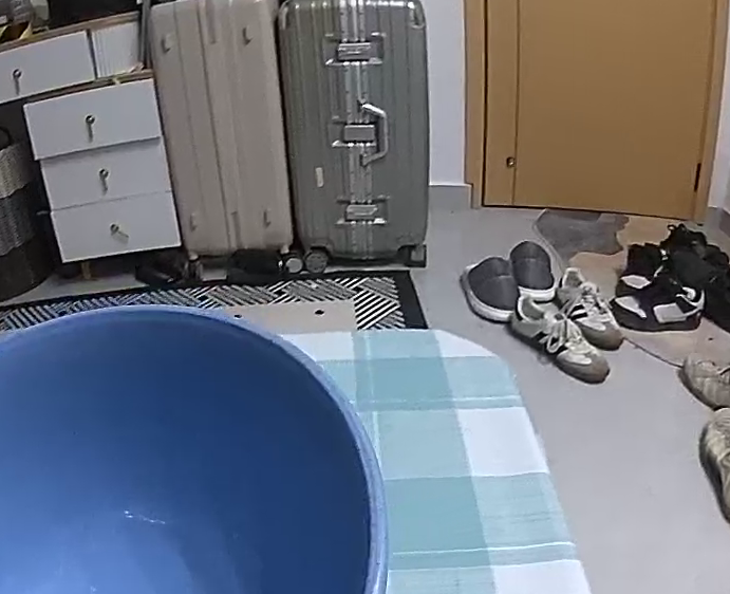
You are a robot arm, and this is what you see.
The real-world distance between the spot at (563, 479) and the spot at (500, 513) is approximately 0.70 m.
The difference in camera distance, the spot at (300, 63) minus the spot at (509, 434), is 1.01 m.
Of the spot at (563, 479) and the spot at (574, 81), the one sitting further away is the spot at (574, 81).
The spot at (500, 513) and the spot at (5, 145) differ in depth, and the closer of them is the spot at (500, 513).
